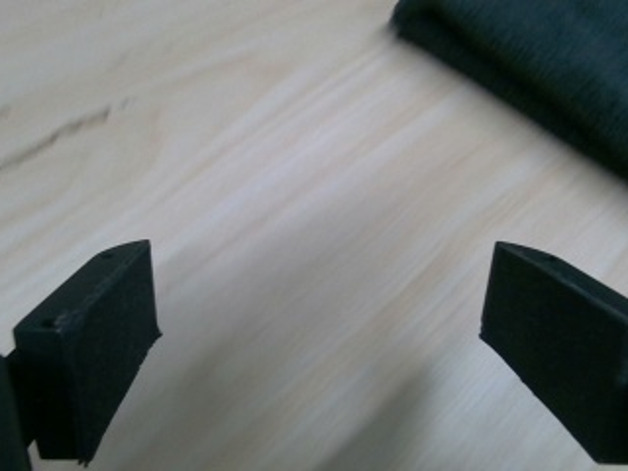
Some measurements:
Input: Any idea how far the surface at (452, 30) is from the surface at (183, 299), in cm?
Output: It comes to 15.0 centimetres.
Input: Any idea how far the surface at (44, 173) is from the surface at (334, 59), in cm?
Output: It comes to 12.1 centimetres.
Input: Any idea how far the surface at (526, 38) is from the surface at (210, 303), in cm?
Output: It comes to 15.6 centimetres.
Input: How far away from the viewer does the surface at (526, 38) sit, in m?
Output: 0.170 metres, roughly.
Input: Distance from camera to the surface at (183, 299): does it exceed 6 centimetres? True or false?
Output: true
